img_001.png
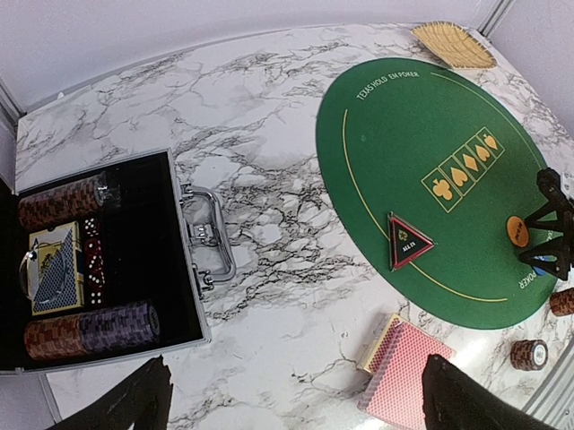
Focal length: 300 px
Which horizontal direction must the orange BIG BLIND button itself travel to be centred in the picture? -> left
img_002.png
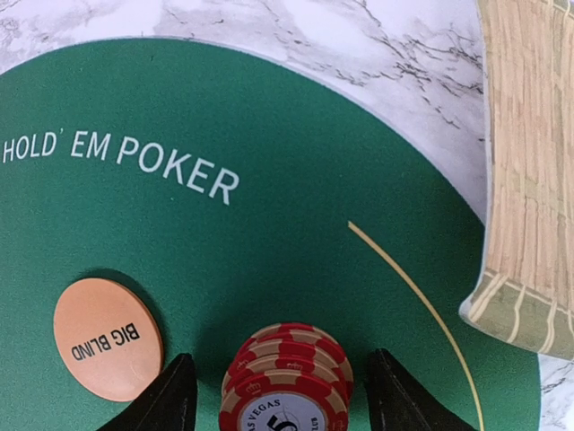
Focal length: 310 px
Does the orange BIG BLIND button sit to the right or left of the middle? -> left
